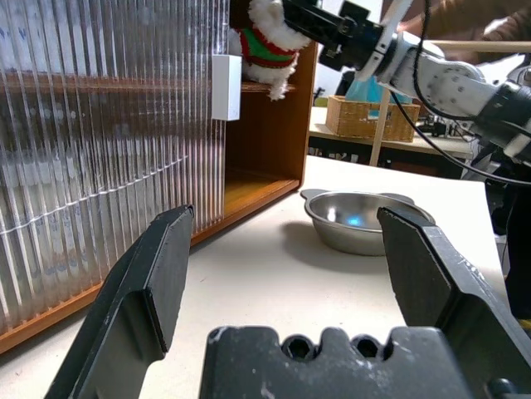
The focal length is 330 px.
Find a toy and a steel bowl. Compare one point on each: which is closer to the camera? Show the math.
Toy: at (268, 46), depth ~ 37.2 cm
Steel bowl: at (347, 226), depth ~ 33.5 cm
Compare the depths: 33.5 < 37.2
Closer to the camera: steel bowl
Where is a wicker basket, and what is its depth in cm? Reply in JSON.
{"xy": [349, 118], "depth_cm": 116.1}
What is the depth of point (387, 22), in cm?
33.3
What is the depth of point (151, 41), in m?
0.25
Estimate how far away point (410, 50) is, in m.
0.34
